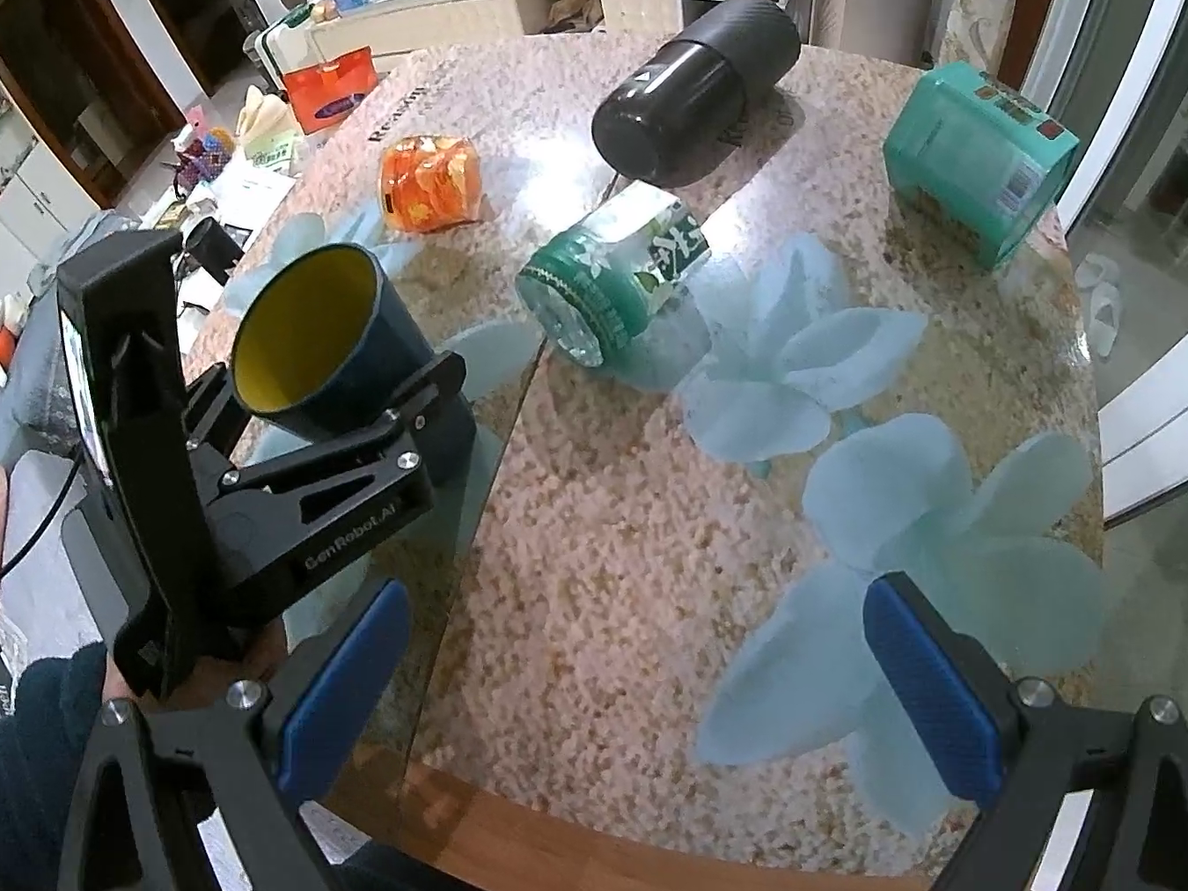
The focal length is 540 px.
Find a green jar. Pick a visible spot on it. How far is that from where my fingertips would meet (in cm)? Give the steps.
Where the fingertips would meet: at (646, 572), depth ≈ 12.9 cm
Green jar: at (613, 277), depth ≈ 23.5 cm
Ahead = object depth − fingertip depth = 23.5 − 12.9 = 10.6 cm
Right of the fingertips ≈ -1.4 cm
Down from the fingertips ≈ -10.1 cm
Total distance = √(ahead² + right² + down²) = √(10.6² + (-1.4)² + (-10.1)²) = 14.7 cm
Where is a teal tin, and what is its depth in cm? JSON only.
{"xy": [979, 163], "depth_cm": 22.7}
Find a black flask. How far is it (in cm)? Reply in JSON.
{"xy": [693, 79], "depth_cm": 28.4}
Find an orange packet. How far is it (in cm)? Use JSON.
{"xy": [429, 185], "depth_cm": 29.3}
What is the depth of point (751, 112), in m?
0.363
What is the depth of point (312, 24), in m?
1.623
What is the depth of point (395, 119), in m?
0.423
